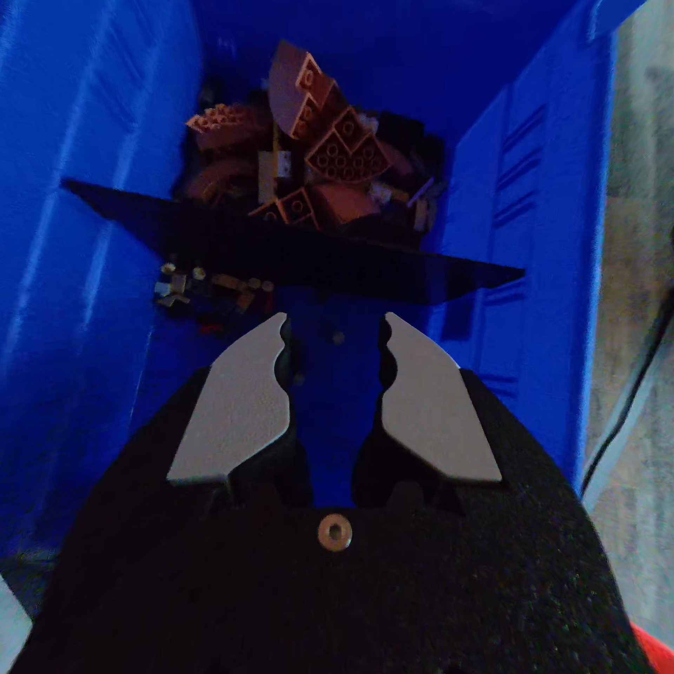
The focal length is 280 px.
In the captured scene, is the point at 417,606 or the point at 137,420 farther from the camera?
the point at 137,420

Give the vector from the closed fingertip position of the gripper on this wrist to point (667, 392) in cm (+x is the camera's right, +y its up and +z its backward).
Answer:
(115.8, -20.5, -84.5)

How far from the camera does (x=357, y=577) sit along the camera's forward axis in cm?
4.4

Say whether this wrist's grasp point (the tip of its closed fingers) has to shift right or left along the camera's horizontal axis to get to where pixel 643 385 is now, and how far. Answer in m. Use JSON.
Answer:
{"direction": "right", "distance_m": 1.067}

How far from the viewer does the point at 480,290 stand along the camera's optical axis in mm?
162

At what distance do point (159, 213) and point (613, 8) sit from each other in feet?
1.140

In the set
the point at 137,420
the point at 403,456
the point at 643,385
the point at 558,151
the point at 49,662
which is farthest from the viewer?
the point at 643,385

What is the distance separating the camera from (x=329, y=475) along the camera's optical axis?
0.187 m

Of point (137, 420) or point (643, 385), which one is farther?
point (643, 385)

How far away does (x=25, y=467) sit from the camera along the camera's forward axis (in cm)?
11.2

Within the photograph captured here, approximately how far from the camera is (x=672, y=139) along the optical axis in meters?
1.041

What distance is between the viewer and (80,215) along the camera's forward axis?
11.7cm

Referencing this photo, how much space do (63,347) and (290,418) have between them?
0.113m

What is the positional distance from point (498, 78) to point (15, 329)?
0.267 m

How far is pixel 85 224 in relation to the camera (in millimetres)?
120

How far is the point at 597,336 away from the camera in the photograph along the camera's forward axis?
0.975m

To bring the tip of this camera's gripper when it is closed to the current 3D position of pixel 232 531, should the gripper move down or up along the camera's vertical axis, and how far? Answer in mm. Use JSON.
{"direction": "down", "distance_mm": 44}

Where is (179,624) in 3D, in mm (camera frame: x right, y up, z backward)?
(-22, -40, -40)

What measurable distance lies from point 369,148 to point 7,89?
0.151 meters

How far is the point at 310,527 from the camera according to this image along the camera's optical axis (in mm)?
50

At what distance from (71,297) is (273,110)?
0.148 metres

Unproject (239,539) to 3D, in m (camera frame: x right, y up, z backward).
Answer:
(-0.017, -0.034, -0.048)

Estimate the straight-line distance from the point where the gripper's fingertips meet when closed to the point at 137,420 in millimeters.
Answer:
136

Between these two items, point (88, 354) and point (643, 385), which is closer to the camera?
point (88, 354)

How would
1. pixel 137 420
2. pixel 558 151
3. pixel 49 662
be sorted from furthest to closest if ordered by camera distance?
pixel 137 420, pixel 558 151, pixel 49 662

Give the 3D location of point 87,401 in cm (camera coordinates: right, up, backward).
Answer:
(-12.0, -3.1, -13.6)

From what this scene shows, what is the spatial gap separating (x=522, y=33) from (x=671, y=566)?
1.609m
